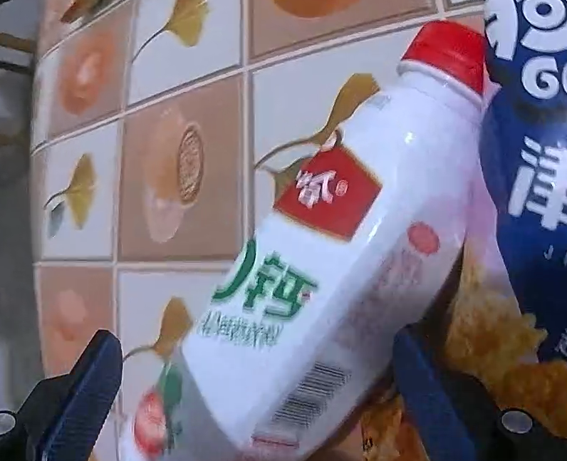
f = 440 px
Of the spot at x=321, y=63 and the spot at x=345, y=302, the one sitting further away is the spot at x=321, y=63.
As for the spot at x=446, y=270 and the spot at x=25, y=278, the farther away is the spot at x=25, y=278.
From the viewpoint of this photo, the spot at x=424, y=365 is 96 millimeters away.
